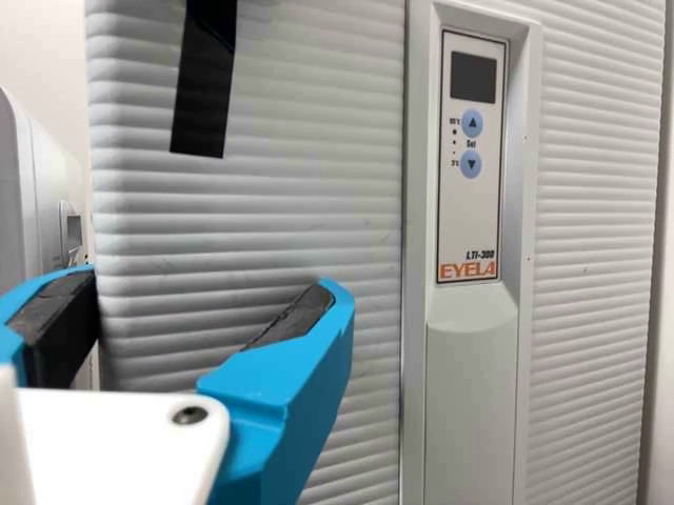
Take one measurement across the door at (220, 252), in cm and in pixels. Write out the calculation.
Actual size: about 10.0 cm
Endpoints: (95, 252), (400, 252)
Size in the image = 400 - 95 = 305 px
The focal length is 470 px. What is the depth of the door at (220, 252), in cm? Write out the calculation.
Depth = focal length * actual size / size in the image = 470 * 10.0 / 305 = 15.4 cm
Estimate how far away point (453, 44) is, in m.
0.179
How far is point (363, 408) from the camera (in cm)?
17.6
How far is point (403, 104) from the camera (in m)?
0.171
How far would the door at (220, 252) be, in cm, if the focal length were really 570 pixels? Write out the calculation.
Depth = focal length * actual size / size in the image = 570 * 10.0 / 305 = 18.7 cm
